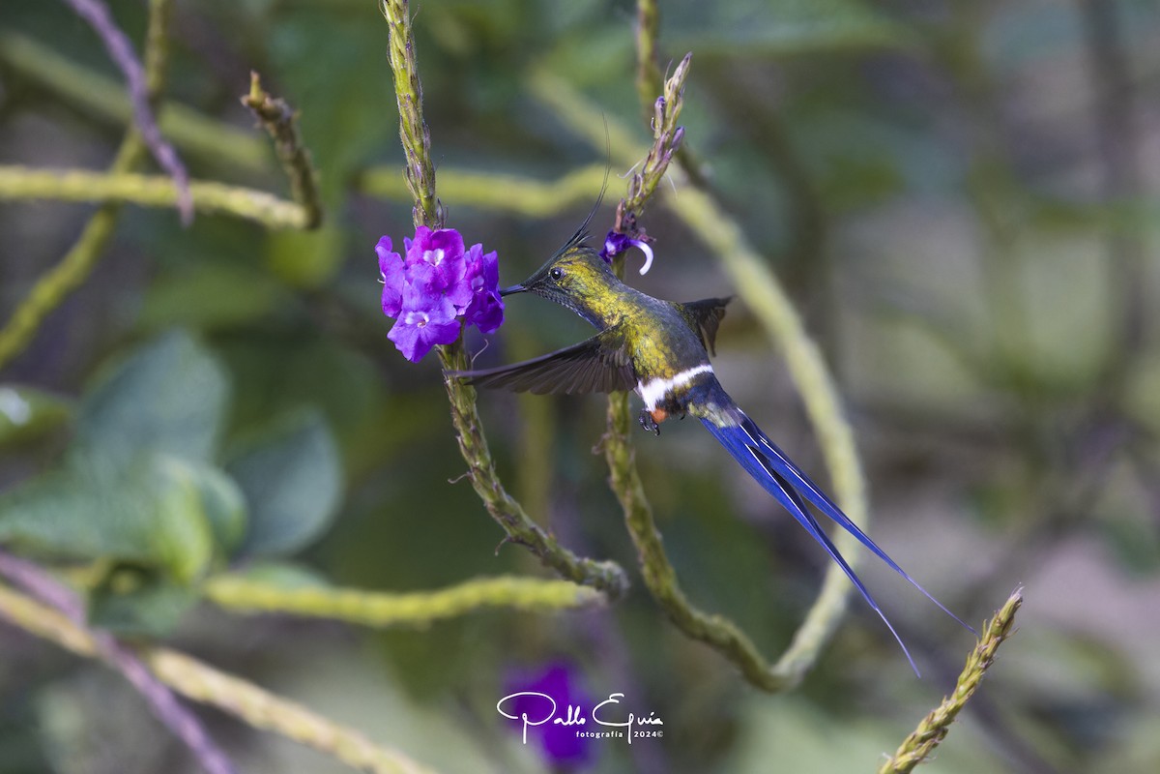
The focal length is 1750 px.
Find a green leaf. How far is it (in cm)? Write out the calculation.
Pixel: (156, 403)
Edges: (76, 441), (222, 372)
Size in the image = √((222 - 76)² + (441 - 372)²) = 161 px
Physical size ≈ 4.1 cm
Distance = focal length × physical size / size in the image = 1750 × 4.1 / 161 = 44.6 cm
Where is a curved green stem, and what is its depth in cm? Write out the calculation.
Pixel: (798, 366)
Edges: (543, 74), (840, 621)
Size in the image = √((840 - 543)² + (621 - 74)²) = 622 px
Physical size ≈ 13.8 cm
Distance = focal length × physical size / size in the image = 1750 × 13.8 / 622 = 38.8 cm
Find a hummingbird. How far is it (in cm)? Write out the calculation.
Pixel: (669, 383)
Edges: (535, 272), (971, 629)
Size in the image = √((971 - 535)² + (629 - 272)²) = 564 px
Physical size ≈ 9.4 cm
Distance = focal length × physical size / size in the image = 1750 × 9.4 / 564 = 29.2 cm
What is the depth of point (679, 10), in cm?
50.2
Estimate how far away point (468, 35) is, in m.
0.498
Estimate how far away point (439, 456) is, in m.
0.551
